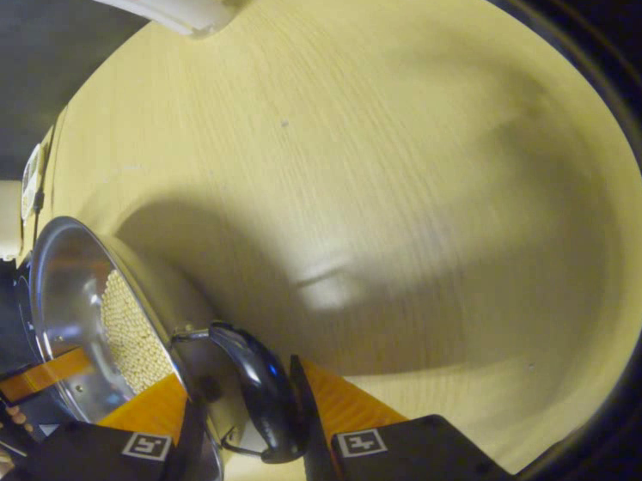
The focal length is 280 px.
Input: Tell me how far into the scene pixel (295, 69) sits, measured from the camera.
Output: 6.5 inches
Input: Quick check: how far is pixel (343, 262) from pixel (136, 153)?
Output: 9.2 inches
Input: farther from camera: pixel (72, 356) than pixel (343, 262)? Reply YES or NO.
Output: YES
